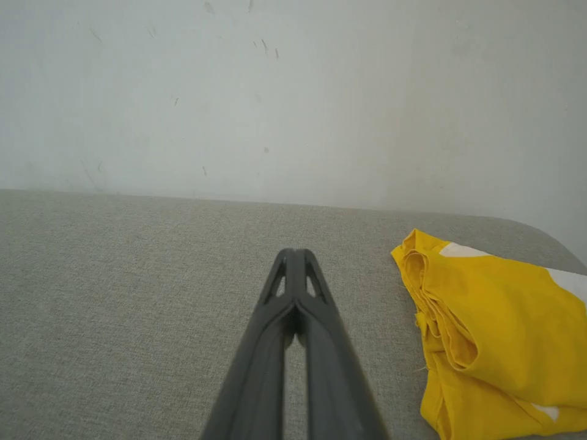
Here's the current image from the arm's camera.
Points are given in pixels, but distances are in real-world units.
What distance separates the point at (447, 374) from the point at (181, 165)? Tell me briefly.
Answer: Somewhere around 54.6 cm.
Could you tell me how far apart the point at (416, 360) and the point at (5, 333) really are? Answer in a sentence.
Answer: I get 32.5 cm.
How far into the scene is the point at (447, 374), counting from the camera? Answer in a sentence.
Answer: The camera is 19.7 cm from the point at (447, 374).
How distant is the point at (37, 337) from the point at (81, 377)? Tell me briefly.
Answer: Best guess: 6.3 cm.
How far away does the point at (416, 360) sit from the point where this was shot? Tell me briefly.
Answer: 22.2 cm or so.
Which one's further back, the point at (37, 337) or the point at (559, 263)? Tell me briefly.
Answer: Looks like the point at (559, 263).
